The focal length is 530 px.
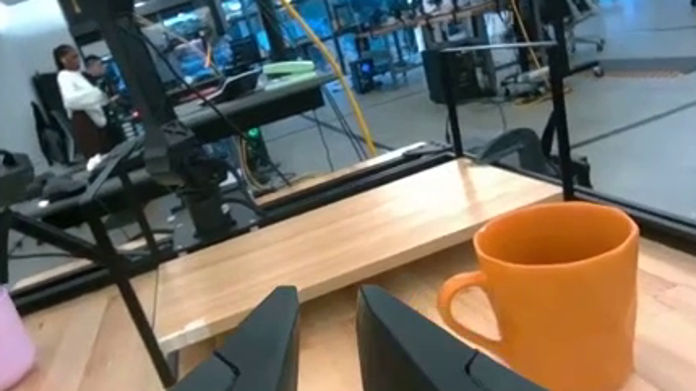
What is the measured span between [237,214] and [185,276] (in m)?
0.225

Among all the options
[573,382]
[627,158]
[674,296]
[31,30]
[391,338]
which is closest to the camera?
[391,338]

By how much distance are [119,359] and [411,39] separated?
441.2cm

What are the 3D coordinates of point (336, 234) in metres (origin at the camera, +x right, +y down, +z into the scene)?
(-0.014, 0.042, 0.565)

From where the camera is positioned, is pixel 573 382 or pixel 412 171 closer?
pixel 573 382

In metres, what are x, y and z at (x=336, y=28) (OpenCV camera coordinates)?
(-0.108, -1.363, 4.363)

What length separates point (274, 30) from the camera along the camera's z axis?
1581mm

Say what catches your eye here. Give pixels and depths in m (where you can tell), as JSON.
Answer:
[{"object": "person", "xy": [70, 83]}, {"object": "orange mug", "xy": [557, 310], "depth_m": 0.304}]

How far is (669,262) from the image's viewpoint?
1.457 feet

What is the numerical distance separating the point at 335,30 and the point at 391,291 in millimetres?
4122

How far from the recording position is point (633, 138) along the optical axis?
3092mm

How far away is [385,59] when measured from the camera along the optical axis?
459.0cm

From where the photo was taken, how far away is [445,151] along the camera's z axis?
0.843 metres

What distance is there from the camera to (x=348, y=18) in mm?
4451

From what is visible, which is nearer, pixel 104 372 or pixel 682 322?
pixel 682 322

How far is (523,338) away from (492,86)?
4.444 m

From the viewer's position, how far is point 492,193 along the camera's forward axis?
56.8 centimetres

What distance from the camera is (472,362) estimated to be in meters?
0.074
